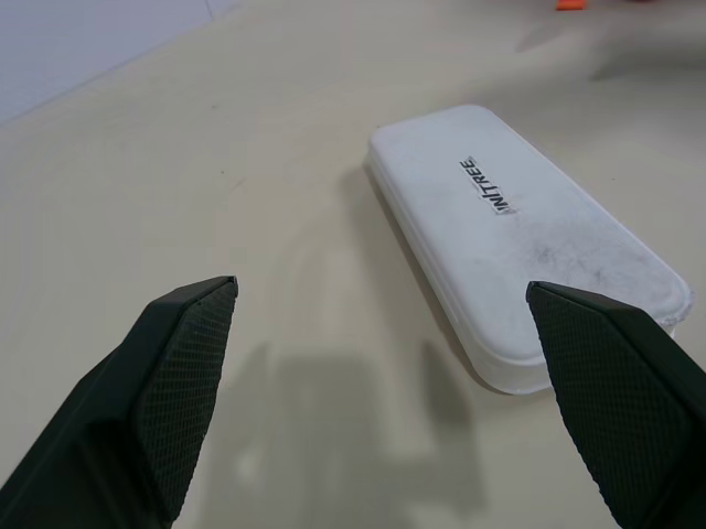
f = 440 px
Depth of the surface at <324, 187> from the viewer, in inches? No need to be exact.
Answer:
roughly 11 inches
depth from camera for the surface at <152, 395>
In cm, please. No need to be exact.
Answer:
roughly 6 centimetres
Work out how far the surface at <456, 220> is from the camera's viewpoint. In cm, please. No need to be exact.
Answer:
roughly 18 centimetres
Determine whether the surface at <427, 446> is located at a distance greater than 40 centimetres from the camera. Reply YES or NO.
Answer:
NO
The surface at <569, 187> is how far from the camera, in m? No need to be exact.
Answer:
roughly 0.18 metres
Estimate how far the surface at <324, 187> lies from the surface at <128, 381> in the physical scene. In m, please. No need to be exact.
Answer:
roughly 0.23 metres
